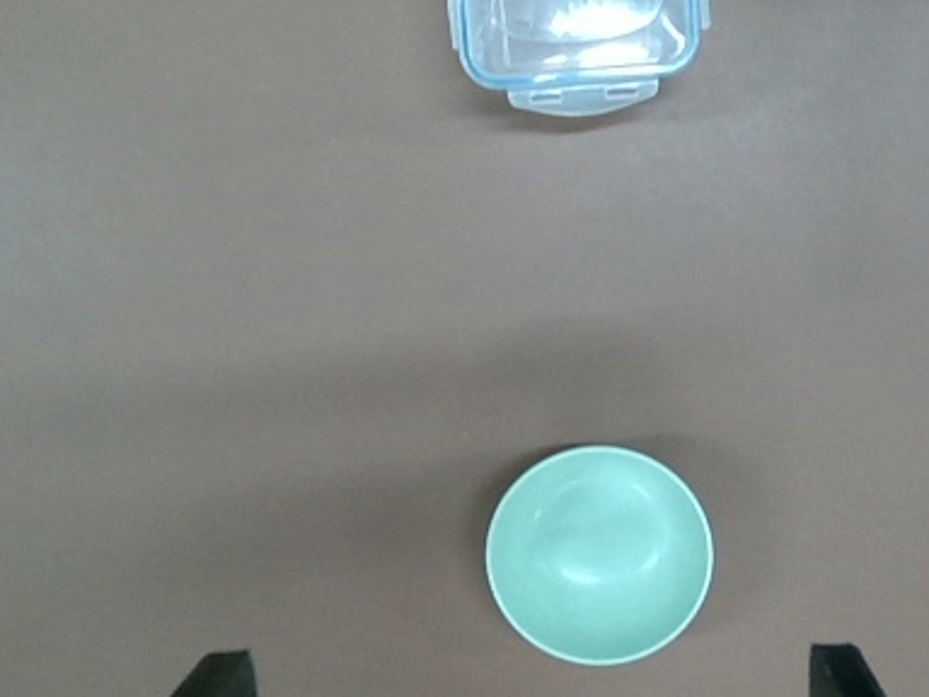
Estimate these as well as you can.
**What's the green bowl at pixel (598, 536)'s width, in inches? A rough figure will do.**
Close to 5 inches.

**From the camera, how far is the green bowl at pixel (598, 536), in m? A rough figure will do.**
The camera is 0.60 metres from the green bowl at pixel (598, 536).

